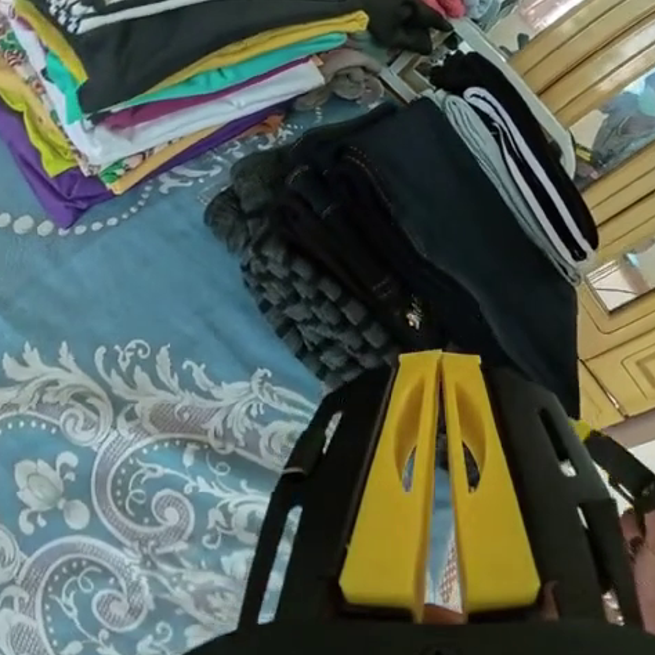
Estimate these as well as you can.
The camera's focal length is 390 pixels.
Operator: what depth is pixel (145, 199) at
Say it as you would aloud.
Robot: four hundred fifty-eight millimetres
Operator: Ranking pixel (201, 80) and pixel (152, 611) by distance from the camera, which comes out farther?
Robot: pixel (201, 80)
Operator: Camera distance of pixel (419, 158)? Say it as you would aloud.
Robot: four hundred twenty-one millimetres
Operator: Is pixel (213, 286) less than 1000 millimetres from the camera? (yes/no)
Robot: yes
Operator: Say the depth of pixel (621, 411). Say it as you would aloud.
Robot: one thousand four hundred two millimetres
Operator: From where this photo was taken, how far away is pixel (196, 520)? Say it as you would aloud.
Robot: three hundred twenty-five millimetres
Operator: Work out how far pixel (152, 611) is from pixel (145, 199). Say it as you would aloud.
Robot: four hundred thirty-four millimetres
